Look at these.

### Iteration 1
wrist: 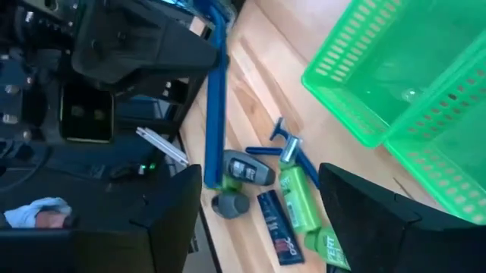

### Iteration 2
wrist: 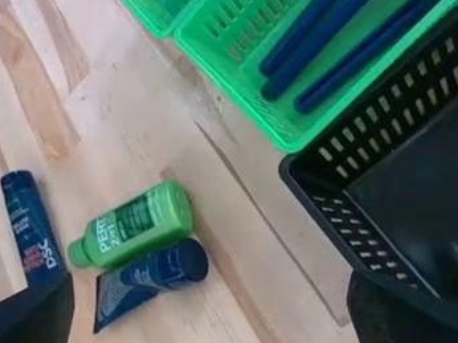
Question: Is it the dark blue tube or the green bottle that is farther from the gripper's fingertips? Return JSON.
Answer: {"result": "dark blue tube"}

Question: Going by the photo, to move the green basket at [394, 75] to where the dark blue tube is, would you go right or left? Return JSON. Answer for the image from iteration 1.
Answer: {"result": "left"}

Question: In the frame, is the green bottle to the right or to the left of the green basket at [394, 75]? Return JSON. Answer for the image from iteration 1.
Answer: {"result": "left"}

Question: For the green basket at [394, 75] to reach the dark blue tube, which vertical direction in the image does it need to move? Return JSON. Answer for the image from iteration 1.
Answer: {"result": "down"}

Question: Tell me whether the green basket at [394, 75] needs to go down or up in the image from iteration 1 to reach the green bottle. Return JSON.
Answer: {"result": "down"}

